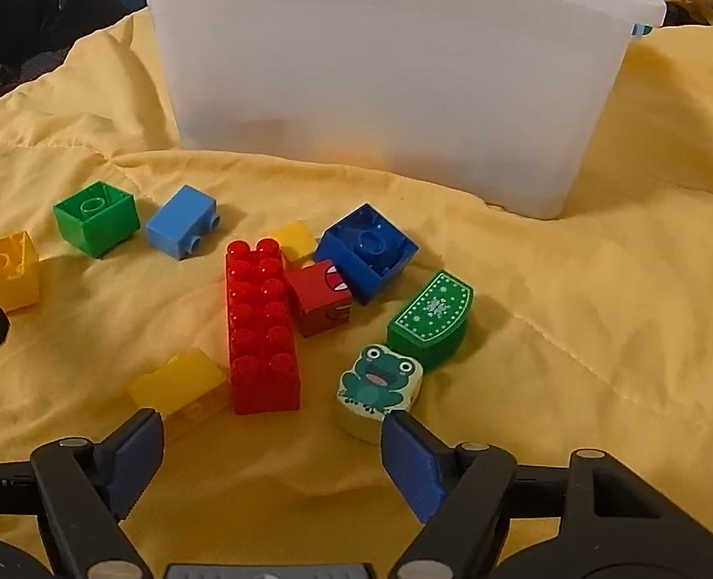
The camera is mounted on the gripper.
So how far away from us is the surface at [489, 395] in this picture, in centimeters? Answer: 18.5 centimeters
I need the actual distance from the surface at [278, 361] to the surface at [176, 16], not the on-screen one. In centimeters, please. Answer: 18.0 centimeters
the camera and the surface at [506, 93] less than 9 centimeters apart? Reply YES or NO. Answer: NO
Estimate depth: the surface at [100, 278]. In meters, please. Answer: 0.212 meters
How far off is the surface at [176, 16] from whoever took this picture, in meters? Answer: 0.226 meters
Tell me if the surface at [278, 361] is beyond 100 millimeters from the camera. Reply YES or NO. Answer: YES
